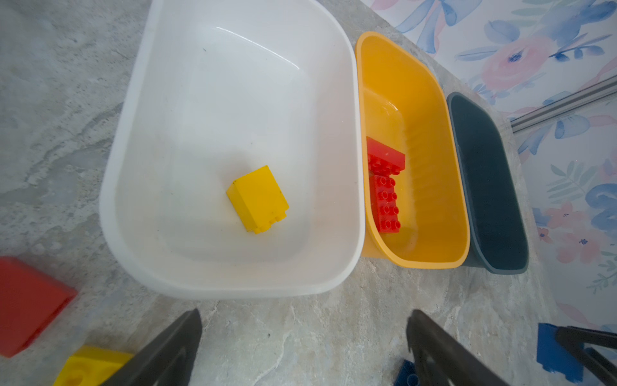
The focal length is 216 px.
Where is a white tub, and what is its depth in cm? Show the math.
Pixel: (150, 116)
Opposite edges: (111, 150), (361, 150)
Size in pixels = 361 - 111 = 250 px
Actual size ≈ 16.7 cm
Distance = focal length × actual size / size in pixels = 216 × 16.7 / 250 = 14.4 cm
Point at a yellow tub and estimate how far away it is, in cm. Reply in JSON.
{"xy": [433, 133], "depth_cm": 30.1}
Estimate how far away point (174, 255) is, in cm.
15.8
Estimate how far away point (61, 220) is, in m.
0.138
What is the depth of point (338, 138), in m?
0.213
